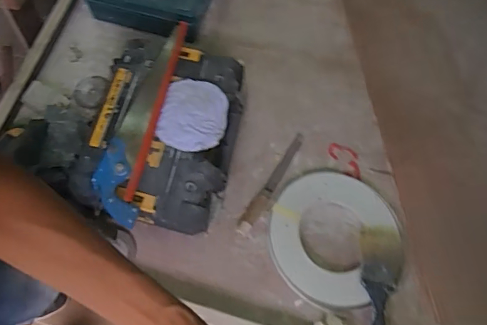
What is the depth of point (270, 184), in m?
1.029
